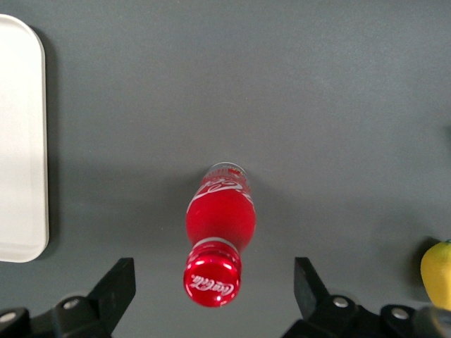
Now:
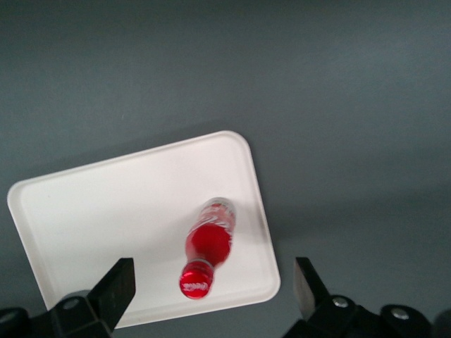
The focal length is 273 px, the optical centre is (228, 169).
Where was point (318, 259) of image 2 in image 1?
[104, 231]
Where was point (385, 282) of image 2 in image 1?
[177, 283]
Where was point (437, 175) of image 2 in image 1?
[271, 175]
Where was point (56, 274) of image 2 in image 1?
out of view
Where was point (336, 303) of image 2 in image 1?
on the gripper
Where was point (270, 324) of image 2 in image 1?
[28, 293]
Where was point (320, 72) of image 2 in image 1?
out of view
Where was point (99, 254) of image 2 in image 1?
out of view
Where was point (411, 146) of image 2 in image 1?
[251, 129]
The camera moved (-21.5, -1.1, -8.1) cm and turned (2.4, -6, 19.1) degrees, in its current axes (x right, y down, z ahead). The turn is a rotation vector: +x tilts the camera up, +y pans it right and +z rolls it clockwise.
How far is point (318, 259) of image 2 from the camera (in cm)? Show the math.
Match in image 1: (104, 231)
Lens distortion: small
Without the rotation = (104, 231) rotated by (-2.4, 6, -19.1) degrees = (163, 272)
Disparity in x = 163 - 318 = -155 px
Pixels from centre = 163 - 228 = -65 px
Depth = (focal length * move right - pixels from centre * move ahead) / disparity = (273 * (-21.5) - (-65) * (-8.1)) / (-155) = (-5869.5 - 526.5) / (-155) = -6396 / (-155) = 41.3 cm
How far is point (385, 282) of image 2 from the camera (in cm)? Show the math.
Match in image 1: (177, 283)
Lens distortion: small
Without the rotation = (177, 283) rotated by (-2.4, 6, -19.1) degrees = (247, 302)
Disparity in x = 247 - 385 = -138 px
Pixels from centre = 247 - 228 = 19 px
Depth = (focal length * move right - pixels from centre * move ahead) / disparity = (273 * (-21.5) - 19 * (-8.1)) / (-138) = (-5869.5 - (-153.9)) / (-138) = -5715.6 / (-138) = 41.4 cm
